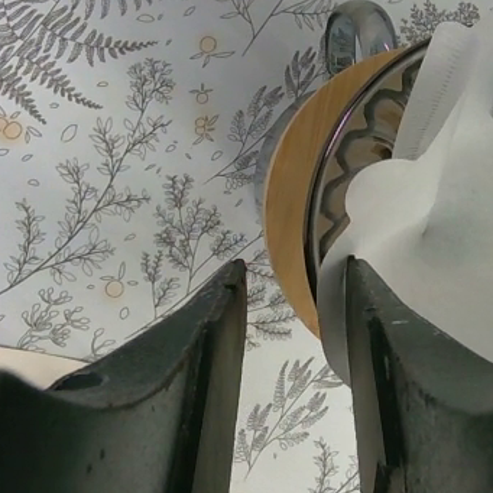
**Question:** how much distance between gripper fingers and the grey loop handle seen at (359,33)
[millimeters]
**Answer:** about 120 millimeters

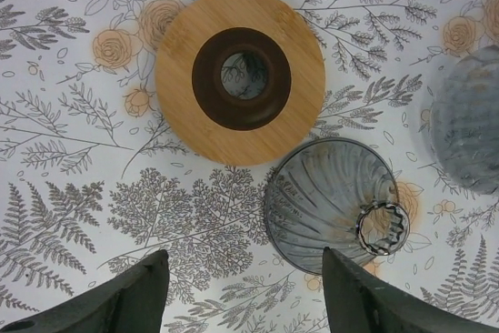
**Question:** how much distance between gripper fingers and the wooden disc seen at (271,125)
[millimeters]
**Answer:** about 135 millimeters

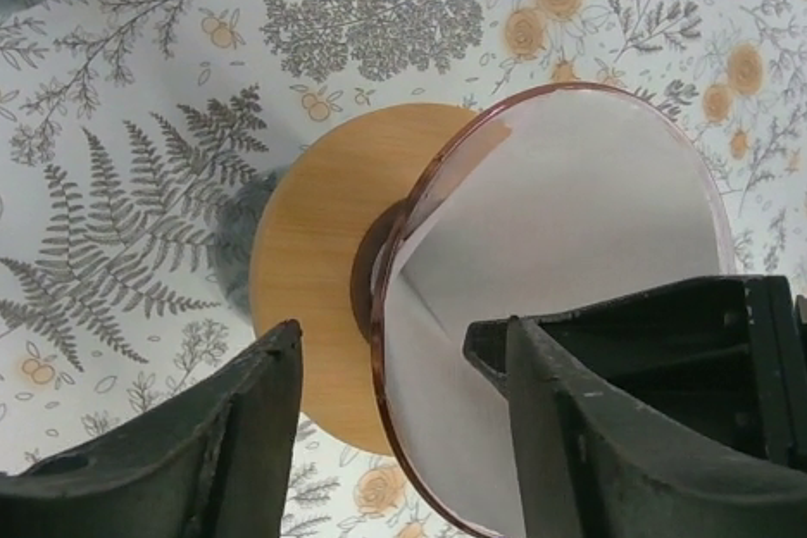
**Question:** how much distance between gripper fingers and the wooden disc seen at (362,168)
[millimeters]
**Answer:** about 79 millimeters

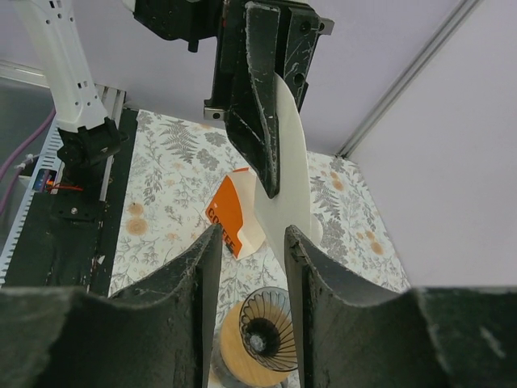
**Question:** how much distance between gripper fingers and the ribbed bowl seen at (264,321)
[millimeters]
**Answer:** about 363 millimeters

